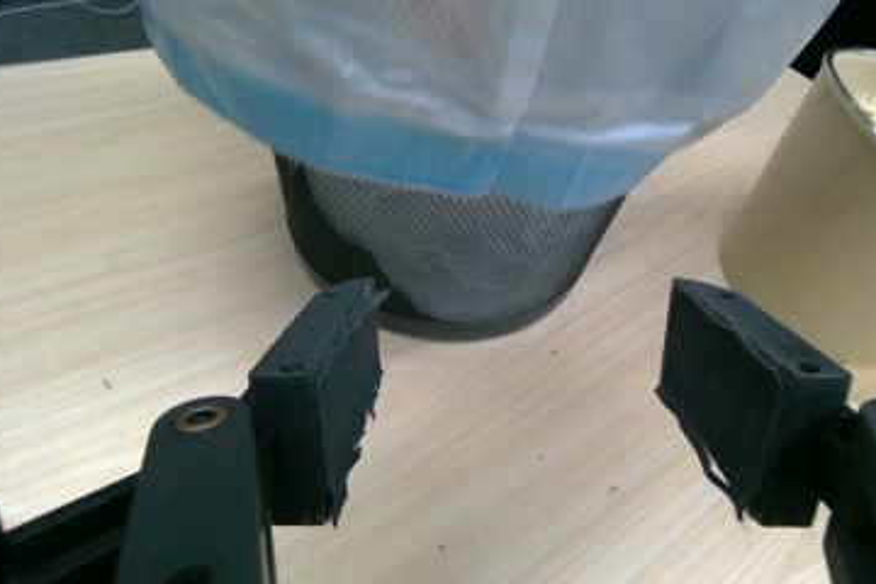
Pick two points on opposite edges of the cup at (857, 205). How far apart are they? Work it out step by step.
Actual size ~ 18.9 cm
Edge pixels: (857, 49), (857, 361)
Size in the image = 361 - 49 = 312 px
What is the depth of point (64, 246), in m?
0.287
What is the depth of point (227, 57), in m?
0.167
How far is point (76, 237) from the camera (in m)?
0.293
